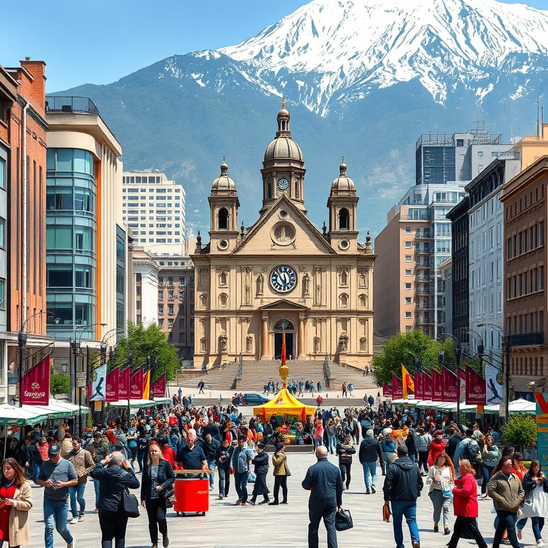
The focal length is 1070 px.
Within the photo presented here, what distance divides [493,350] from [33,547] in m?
63.0

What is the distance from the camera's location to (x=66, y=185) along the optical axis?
2661 inches

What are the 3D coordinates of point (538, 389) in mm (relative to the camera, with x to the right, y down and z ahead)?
(14680, 6418, 59322)

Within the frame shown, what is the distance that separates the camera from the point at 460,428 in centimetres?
4125

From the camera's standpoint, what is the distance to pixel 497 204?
77.8 metres

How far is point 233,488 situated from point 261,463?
630cm

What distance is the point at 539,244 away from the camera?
201 ft

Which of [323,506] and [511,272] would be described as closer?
[323,506]

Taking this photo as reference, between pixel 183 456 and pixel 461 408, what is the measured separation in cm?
2480

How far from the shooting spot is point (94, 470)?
53.8 ft

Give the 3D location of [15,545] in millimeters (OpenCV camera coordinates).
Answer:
(-3489, 3670, 14472)

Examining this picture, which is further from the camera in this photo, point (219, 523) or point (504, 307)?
point (504, 307)

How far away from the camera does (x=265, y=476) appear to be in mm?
26061

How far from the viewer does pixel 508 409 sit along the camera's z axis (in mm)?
38616

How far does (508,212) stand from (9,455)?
4544cm

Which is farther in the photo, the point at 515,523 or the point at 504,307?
the point at 504,307

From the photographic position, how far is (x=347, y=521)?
16554mm

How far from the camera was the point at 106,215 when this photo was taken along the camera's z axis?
2968 inches

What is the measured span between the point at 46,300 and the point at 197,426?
30089 mm

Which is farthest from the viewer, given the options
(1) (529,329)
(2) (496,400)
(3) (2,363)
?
(1) (529,329)

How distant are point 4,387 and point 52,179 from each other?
2401 cm

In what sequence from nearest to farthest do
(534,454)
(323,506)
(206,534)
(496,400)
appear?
(323,506), (206,534), (534,454), (496,400)

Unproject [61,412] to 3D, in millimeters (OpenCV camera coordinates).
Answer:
(-7119, 4639, 35813)
